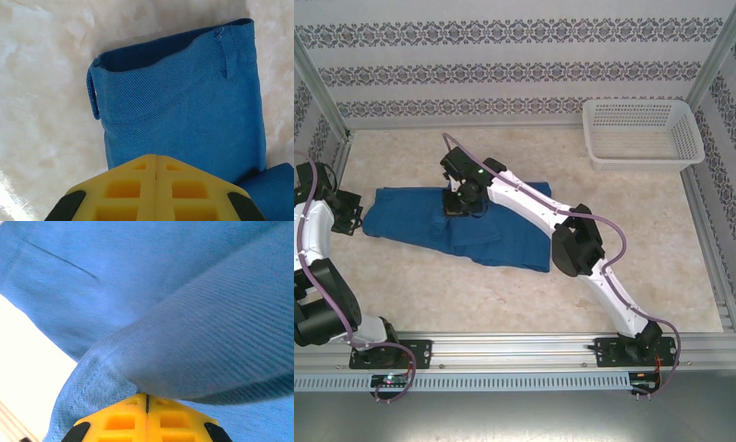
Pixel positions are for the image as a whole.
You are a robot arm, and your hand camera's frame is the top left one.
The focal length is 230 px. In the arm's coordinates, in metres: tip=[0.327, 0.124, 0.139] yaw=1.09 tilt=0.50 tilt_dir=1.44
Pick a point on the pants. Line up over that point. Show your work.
Pants: pixel (188, 110)
Where the gripper would land: (106, 104)
Offset right in the picture ≈ 0.078 m
Offset up in the picture ≈ -0.025 m
Picture right, in the arm's axes = (cos(yaw), sin(yaw)) = (cos(1.09), sin(1.09)) = (0.462, 0.887)
Picture up, in the arm's axes = (-sin(yaw), cos(yaw)) = (-0.887, 0.462)
Move = offset right × picture right + offset up × picture up = 0.078 × (0.462, 0.887) + (-0.025) × (-0.887, 0.462) = (0.058, 0.058) m
Target = tip + move = (0.327, 0.124) + (0.058, 0.058) = (0.385, 0.182) m
Distance to move = √(0.058² + 0.058²) = 0.082 m
Already lined up (within 0.02 m)? 0.082 ≥ 0.02, so no
